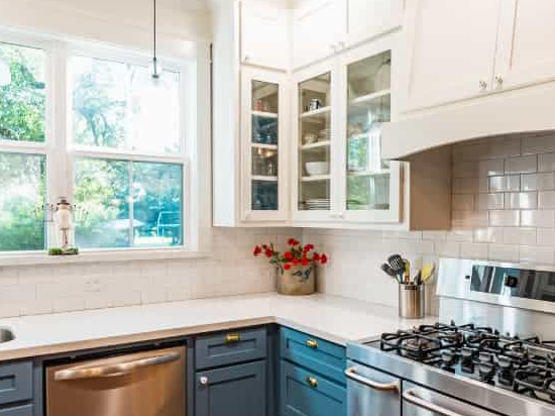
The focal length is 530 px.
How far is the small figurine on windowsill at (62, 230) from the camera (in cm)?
277.0
